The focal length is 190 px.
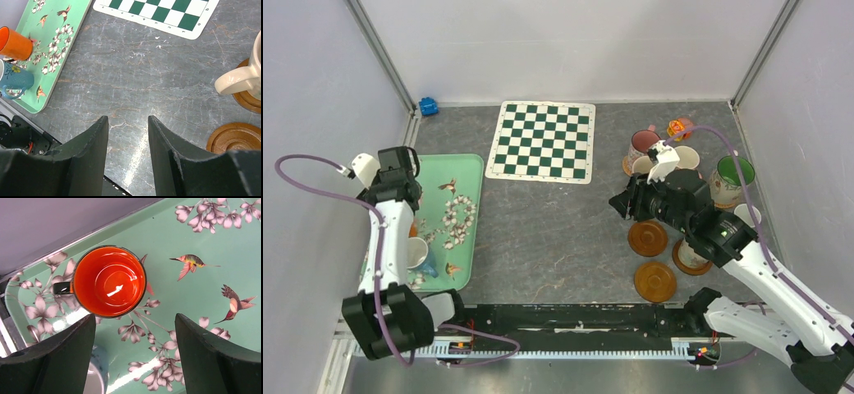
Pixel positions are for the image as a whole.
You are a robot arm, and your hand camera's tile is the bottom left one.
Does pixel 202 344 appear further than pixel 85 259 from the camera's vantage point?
No

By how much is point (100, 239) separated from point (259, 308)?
28.8 centimetres

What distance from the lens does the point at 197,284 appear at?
0.302 meters

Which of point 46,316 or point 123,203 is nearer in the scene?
point 123,203

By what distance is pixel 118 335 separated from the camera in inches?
12.06

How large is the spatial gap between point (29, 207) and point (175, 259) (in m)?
0.212

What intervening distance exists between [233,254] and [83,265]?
0.243m

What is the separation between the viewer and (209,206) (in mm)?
301

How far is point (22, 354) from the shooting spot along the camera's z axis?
76 mm

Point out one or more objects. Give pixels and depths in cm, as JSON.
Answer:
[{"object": "mint-green tray", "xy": [252, 278], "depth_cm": 29.9}, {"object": "orange cup", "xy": [108, 281], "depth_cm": 30.0}]

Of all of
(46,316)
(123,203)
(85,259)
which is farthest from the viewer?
(46,316)

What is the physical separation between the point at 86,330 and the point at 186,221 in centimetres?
26.2

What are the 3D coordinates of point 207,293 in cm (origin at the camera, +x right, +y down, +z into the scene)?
(12.8, -0.4, 30.2)

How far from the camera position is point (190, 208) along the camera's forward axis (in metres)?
0.302

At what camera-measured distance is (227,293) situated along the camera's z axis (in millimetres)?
301

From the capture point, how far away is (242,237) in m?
0.300

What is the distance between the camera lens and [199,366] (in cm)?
9.0

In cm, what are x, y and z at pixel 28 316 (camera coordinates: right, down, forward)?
(-17.0, 3.4, 31.2)
